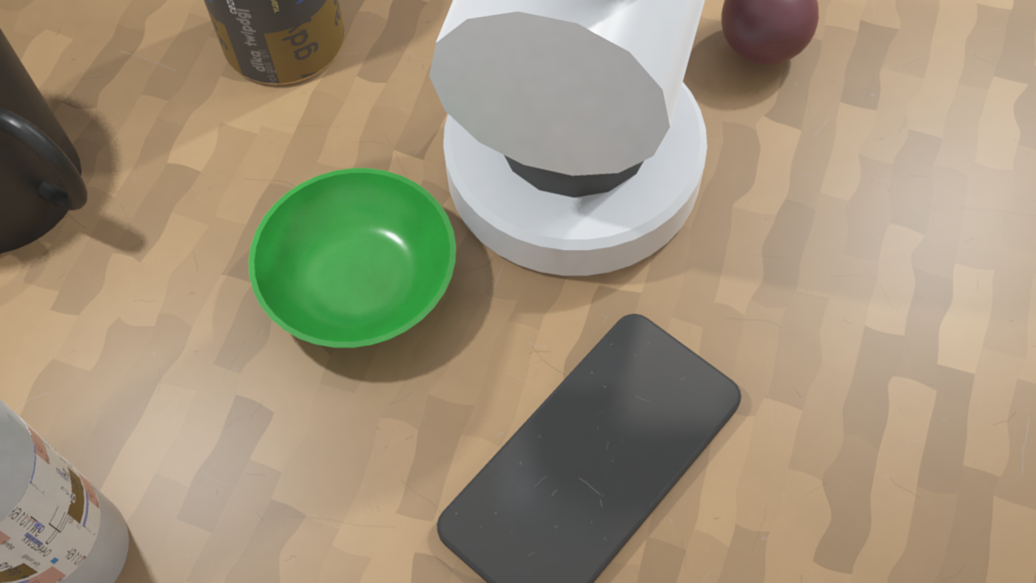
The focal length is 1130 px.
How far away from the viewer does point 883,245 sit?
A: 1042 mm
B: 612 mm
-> B: 612 mm
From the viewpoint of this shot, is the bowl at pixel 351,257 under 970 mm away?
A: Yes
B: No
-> A: Yes
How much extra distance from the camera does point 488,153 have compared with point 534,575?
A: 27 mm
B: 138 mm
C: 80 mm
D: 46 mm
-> C: 80 mm
